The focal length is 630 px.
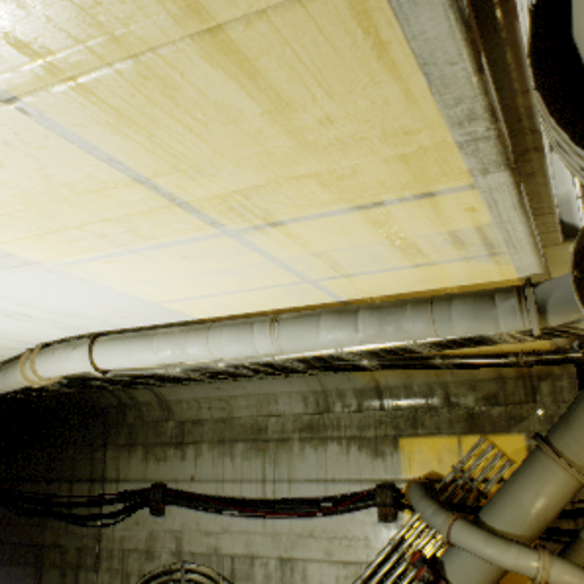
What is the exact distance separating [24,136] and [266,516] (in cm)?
642

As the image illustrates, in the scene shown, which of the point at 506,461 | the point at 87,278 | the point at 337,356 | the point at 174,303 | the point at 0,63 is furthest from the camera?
the point at 506,461

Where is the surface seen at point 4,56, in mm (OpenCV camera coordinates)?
(-708, -584, 1507)

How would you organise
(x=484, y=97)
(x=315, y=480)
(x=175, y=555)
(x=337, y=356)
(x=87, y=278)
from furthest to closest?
(x=175, y=555) → (x=315, y=480) → (x=337, y=356) → (x=87, y=278) → (x=484, y=97)

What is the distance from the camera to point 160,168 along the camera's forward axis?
6.94ft

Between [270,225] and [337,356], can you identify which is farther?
[337,356]

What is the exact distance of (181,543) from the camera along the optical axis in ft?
25.9

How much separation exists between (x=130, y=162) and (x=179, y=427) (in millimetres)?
6643

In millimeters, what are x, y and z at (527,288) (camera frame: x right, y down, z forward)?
(1257, -30, 3392)

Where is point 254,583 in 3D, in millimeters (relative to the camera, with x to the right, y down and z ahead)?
(-437, 3310, 7373)

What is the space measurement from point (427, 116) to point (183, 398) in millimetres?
6885

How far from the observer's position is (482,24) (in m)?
1.59

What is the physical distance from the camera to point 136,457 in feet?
27.7

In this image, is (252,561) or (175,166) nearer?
(175,166)

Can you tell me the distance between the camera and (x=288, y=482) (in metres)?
7.47

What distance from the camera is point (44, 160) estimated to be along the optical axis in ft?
6.70

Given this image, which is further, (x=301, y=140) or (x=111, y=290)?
(x=111, y=290)

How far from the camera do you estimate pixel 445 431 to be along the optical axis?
6.85 m

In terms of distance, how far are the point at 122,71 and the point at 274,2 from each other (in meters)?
0.46

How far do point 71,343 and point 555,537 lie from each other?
4840mm

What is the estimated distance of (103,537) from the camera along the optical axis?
27.5ft

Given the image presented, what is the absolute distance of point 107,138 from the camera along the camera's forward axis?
191 centimetres

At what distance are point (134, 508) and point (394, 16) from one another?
792 cm
